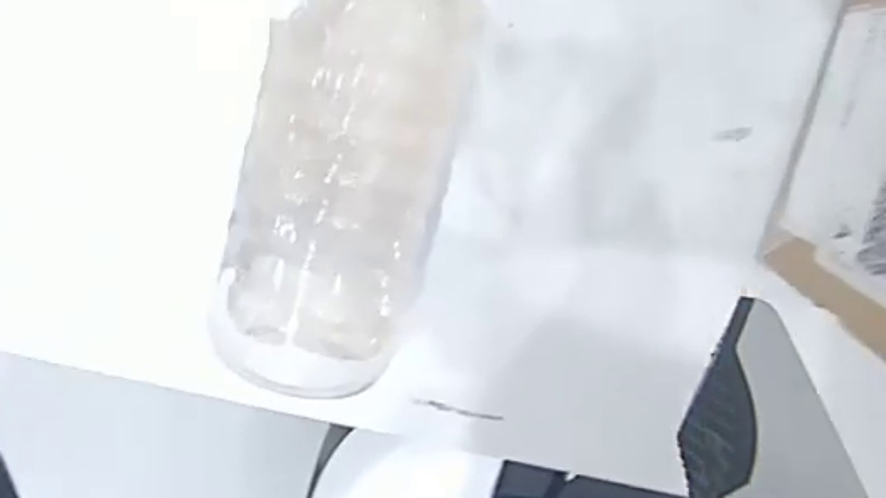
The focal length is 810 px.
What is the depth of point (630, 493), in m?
0.761
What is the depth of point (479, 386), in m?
0.328
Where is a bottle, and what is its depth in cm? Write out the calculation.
Location: (378, 21)
Edge pixels: (259, 90), (459, 130)
Span in pixels = √((459 - 259)² + (130 - 90)²) = 204 px
Real span ≈ 7.5 cm
Depth = focal length × real span / span in pixels = 810 × 7.5 / 204 = 29.8 cm
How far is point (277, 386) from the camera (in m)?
0.334
